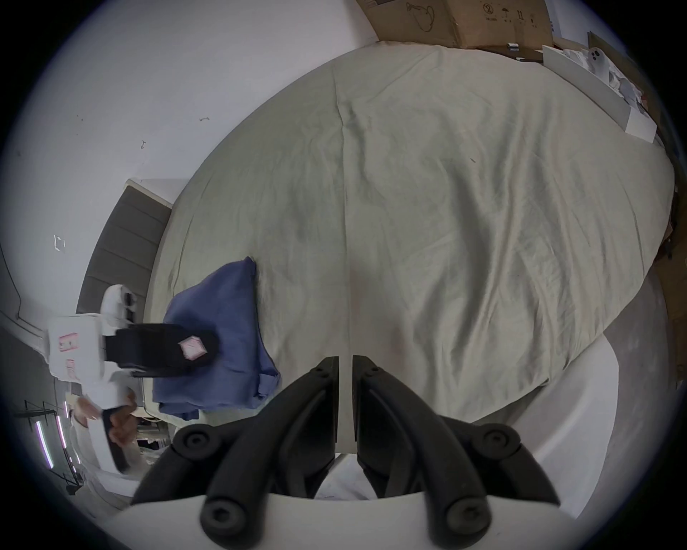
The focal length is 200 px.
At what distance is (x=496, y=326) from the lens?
0.11 meters

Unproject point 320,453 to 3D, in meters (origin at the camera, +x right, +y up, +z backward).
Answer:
(-0.010, -0.074, -0.063)

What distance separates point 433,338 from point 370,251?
0.09 meters

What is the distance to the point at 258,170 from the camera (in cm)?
34.4

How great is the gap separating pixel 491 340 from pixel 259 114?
3.079 feet

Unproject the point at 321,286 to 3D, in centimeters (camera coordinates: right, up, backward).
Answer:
(-2.0, -1.0, -18.8)

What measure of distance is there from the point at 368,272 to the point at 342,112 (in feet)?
1.00

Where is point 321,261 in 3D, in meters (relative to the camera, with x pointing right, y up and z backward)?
(-0.022, 0.014, -0.197)

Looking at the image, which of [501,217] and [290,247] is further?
[290,247]

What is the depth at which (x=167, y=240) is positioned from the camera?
62.5cm

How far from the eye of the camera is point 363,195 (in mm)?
198

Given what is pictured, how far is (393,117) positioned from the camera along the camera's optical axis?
0.22m

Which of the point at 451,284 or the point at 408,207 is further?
the point at 408,207

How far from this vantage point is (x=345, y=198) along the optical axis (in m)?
0.21

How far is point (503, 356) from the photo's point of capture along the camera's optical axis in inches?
4.04

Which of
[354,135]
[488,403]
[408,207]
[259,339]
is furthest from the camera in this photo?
[354,135]

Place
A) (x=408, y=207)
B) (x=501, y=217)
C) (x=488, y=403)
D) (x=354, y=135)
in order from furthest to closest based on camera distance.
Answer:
(x=354, y=135)
(x=408, y=207)
(x=501, y=217)
(x=488, y=403)

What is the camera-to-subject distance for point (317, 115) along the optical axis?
1.057 ft

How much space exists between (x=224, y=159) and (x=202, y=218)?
280 mm

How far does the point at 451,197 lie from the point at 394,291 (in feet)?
0.32

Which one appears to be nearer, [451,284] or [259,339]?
[451,284]

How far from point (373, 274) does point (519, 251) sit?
12.0 centimetres

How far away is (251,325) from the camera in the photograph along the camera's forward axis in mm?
206
